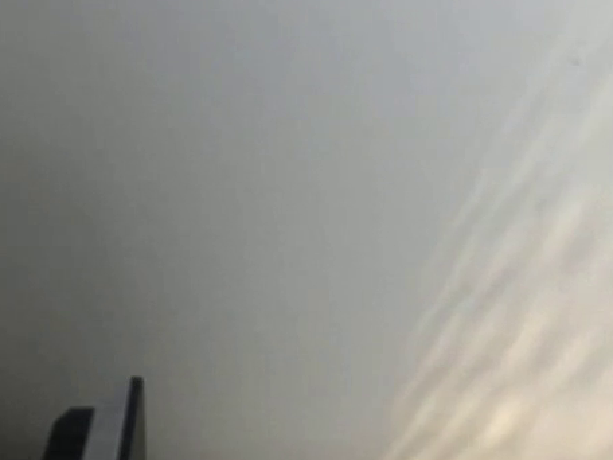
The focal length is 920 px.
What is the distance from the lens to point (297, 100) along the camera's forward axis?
24.5cm

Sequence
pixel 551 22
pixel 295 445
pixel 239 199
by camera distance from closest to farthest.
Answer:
pixel 551 22 < pixel 239 199 < pixel 295 445

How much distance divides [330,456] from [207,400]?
4.6 centimetres

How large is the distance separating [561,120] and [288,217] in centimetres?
7.5

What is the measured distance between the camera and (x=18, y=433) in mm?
306

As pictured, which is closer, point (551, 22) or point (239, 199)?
point (551, 22)

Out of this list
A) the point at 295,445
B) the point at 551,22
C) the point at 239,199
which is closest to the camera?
the point at 551,22

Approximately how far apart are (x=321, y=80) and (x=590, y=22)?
0.214 feet

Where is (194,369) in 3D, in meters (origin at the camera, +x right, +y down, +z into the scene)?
(-0.036, 0.045, 0.289)

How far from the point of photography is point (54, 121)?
249mm

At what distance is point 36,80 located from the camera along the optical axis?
243mm

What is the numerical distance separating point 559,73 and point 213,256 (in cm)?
10.5

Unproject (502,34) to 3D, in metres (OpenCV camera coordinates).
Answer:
(0.047, -0.047, 0.236)

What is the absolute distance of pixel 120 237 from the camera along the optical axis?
26.6 cm

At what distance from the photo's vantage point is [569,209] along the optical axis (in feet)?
0.847

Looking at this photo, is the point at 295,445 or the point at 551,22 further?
the point at 295,445

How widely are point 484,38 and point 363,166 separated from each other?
4.4 cm

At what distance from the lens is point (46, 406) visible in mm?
299

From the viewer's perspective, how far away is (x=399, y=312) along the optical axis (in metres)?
0.276

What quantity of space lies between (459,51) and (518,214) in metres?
0.050

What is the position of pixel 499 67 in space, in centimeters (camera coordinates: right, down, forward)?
(4.7, -4.0, 23.9)

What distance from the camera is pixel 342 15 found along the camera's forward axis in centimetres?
23.4

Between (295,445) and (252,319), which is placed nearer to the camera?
(252,319)
